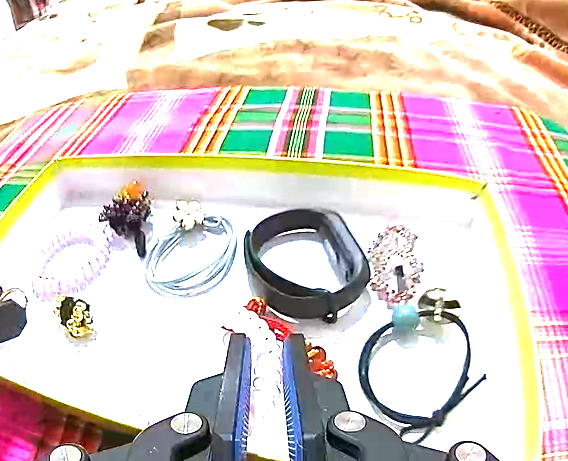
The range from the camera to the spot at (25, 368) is 15.7 cm.
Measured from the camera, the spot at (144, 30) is 72.3 cm away.
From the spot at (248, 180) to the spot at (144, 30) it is 69.8 cm.
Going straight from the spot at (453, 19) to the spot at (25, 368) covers 102.1 cm.
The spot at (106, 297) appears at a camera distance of 19.0 cm.
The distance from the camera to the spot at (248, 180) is 22.4 cm.
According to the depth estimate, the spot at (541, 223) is 21.7 cm from the camera.
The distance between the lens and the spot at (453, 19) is 78.9 cm.
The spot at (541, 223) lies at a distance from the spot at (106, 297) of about 26.7 cm.
